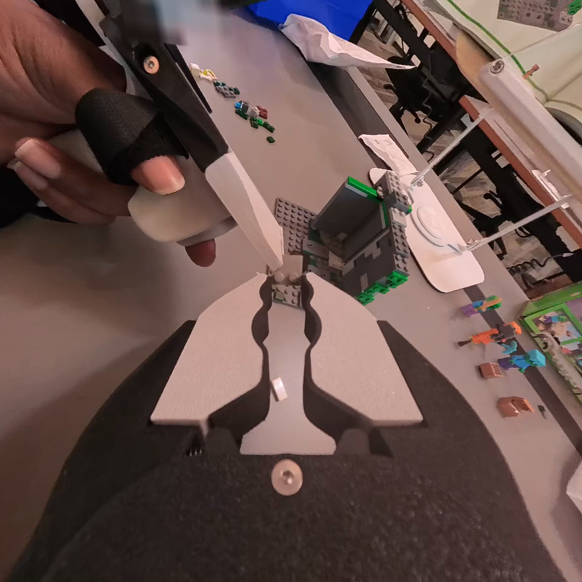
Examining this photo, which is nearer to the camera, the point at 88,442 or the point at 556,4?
the point at 88,442

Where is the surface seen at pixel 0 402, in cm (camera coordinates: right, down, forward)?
(-14.8, 5.7, 13.0)

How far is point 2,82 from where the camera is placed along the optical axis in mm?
101

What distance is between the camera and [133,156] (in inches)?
3.99

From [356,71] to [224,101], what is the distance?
462 mm

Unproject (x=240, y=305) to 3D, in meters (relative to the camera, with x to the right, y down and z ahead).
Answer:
(-0.020, 0.006, 0.102)

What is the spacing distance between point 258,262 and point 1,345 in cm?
17.3

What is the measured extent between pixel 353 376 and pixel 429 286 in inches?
13.05

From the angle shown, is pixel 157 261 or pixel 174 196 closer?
pixel 174 196

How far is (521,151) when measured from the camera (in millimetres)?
1365

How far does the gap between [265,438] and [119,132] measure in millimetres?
187

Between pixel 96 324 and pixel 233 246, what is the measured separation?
121 mm

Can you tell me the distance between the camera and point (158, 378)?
73mm

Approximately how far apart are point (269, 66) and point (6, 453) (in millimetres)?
547

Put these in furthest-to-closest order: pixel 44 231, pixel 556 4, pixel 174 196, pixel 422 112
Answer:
1. pixel 422 112
2. pixel 556 4
3. pixel 44 231
4. pixel 174 196

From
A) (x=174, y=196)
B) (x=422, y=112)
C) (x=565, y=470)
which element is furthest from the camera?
(x=422, y=112)

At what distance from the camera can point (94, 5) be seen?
98 millimetres

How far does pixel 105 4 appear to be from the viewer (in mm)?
91

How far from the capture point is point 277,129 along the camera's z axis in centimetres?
35.7

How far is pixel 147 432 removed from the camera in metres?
0.060

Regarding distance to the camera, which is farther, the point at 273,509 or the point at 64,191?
the point at 64,191

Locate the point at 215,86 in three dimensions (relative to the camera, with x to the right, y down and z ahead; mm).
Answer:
(-95, -260, 334)

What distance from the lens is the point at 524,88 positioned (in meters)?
0.279
